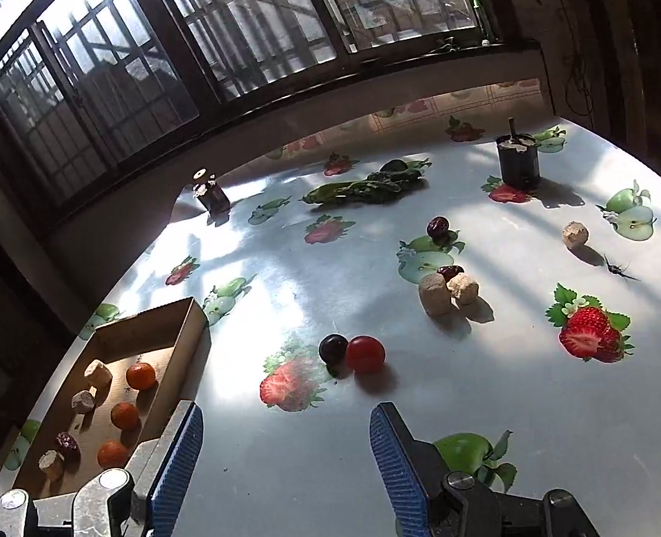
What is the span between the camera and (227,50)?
4.276ft

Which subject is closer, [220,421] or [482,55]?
[220,421]

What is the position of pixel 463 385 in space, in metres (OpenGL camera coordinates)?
(0.101, -0.084, -0.247)

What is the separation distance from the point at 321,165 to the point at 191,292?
399mm

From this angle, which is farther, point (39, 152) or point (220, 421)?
point (39, 152)

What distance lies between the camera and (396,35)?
120.9cm

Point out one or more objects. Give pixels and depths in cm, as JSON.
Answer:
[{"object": "table", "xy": [290, 526], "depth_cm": 19.5}, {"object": "date", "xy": [438, 228], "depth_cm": 40.0}, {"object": "red cherry tomato", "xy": [365, 354], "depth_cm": 27.7}, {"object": "dark plum", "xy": [334, 348], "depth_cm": 30.2}]

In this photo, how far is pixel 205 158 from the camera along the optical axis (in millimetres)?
1432

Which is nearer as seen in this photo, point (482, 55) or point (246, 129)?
point (482, 55)

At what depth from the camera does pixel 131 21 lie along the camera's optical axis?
117.4cm

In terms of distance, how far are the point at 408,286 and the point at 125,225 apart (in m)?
1.720

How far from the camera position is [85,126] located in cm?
142.1

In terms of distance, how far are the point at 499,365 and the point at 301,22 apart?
4.809ft

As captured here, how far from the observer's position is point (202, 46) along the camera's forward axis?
1286 mm

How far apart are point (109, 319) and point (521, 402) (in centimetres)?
60.4

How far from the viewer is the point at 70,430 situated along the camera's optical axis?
1.117 feet

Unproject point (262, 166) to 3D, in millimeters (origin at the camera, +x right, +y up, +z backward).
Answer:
(-151, 239, -804)

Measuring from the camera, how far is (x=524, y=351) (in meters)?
0.248
